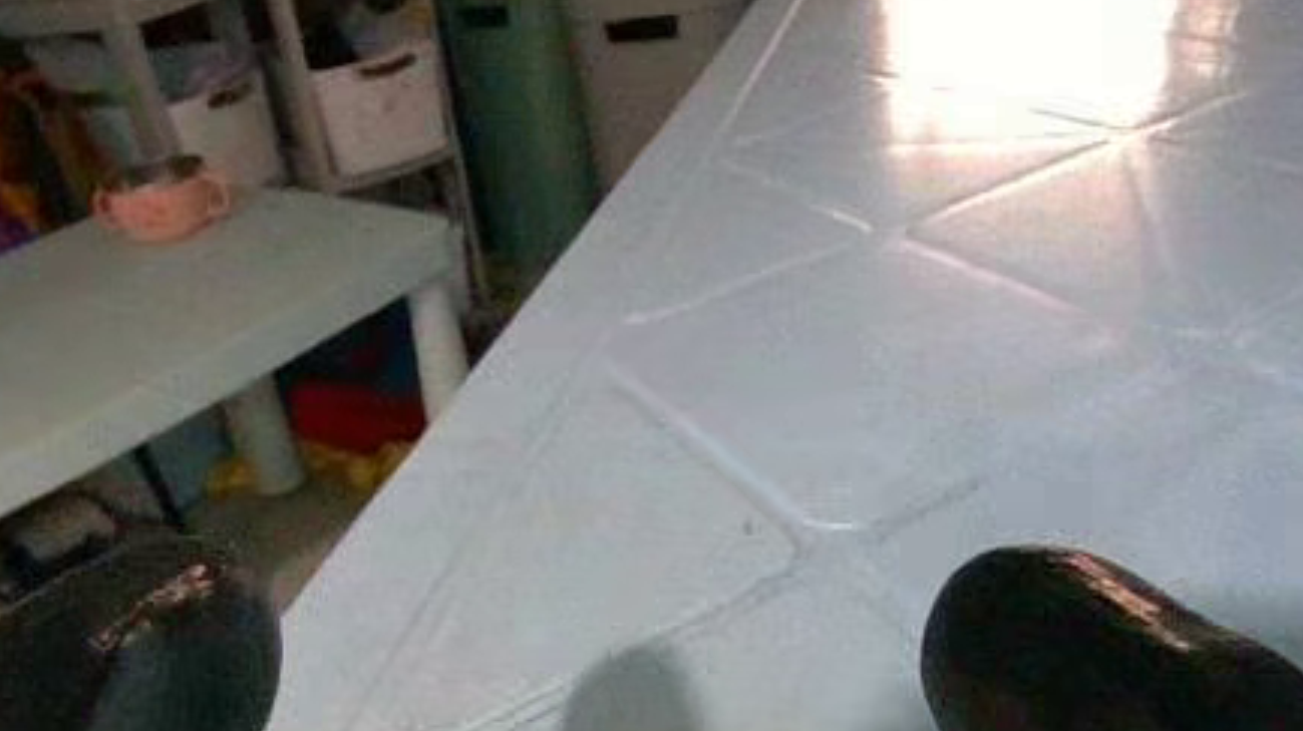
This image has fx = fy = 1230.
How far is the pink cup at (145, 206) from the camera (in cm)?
119.3
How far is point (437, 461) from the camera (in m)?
0.276
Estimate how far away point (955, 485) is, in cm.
22.8
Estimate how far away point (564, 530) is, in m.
0.239
